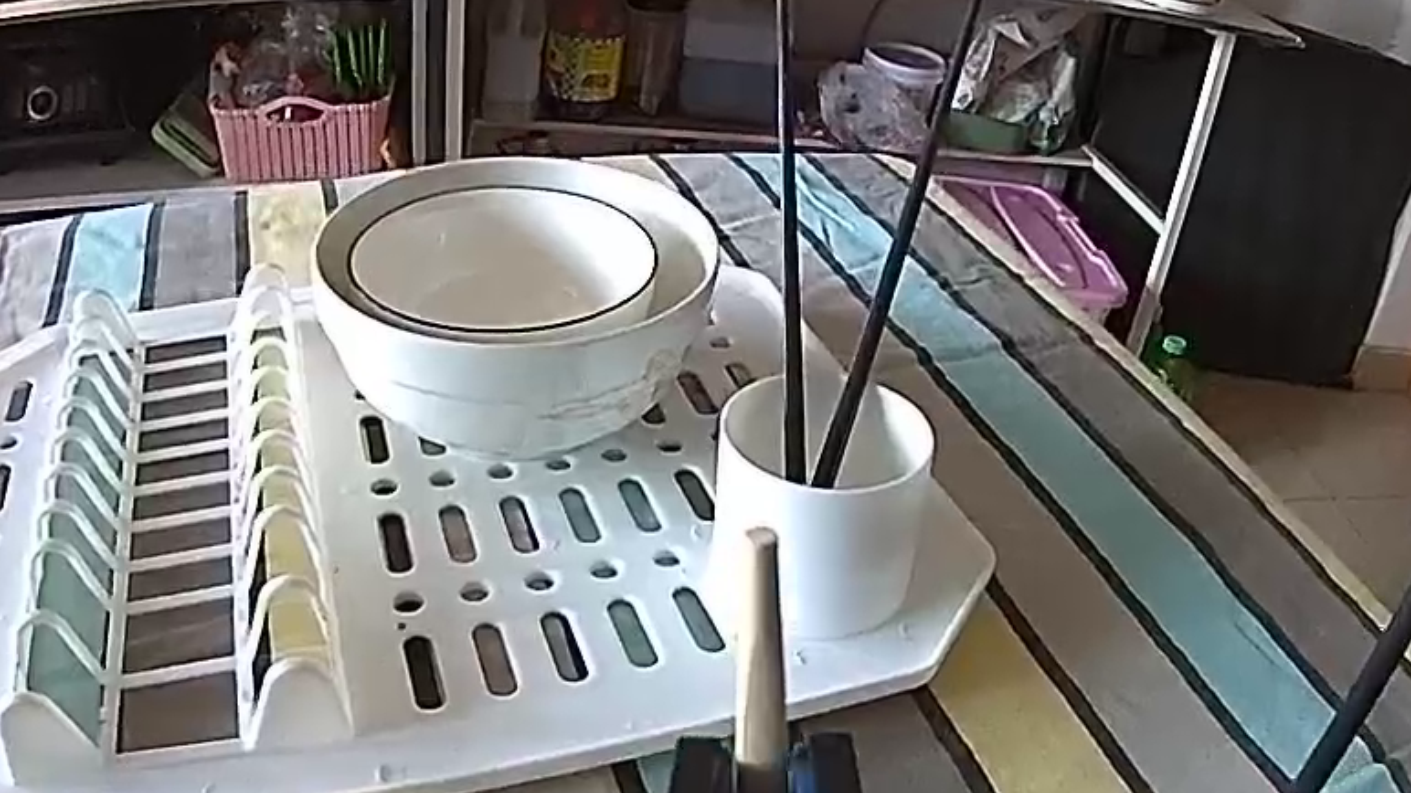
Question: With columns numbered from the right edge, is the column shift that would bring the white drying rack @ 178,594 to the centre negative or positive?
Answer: negative

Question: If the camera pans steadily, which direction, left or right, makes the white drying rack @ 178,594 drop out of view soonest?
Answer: right

